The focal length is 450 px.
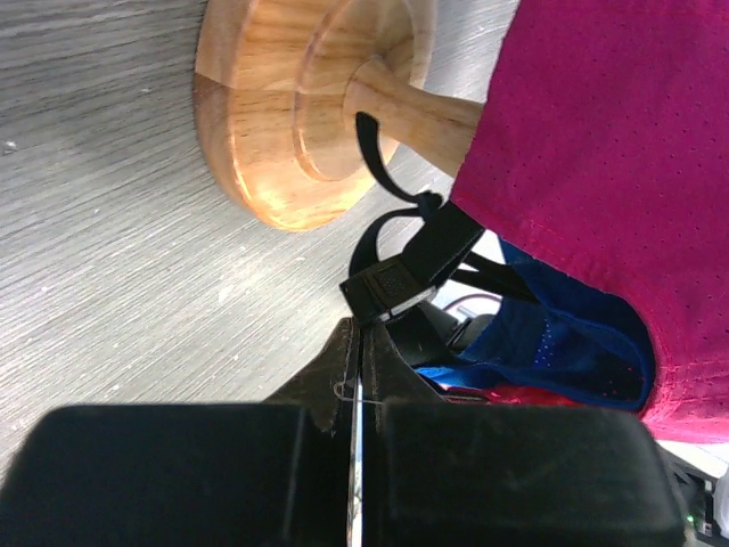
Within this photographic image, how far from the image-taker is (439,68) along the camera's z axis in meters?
0.327

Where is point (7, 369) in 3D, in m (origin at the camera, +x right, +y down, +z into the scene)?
(-0.129, 0.034, 0.159)

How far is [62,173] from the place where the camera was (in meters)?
0.141

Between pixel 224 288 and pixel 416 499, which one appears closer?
pixel 416 499

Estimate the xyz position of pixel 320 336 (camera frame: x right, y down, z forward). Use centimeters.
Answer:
(-3.9, 5.4, 39.5)

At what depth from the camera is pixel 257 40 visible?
0.501 ft

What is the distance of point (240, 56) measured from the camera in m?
0.151

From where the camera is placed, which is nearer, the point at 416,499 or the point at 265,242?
the point at 416,499

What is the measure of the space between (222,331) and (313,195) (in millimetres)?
99

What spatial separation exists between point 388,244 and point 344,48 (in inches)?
9.74

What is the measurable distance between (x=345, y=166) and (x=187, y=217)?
0.272ft

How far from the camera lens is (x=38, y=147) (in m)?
0.132

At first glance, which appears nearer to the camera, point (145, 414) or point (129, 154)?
point (145, 414)

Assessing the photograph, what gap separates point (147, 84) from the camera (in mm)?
150

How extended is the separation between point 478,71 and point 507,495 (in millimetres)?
425

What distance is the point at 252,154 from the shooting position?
0.178 meters

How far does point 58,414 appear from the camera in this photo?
0.034m

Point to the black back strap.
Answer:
(393, 284)
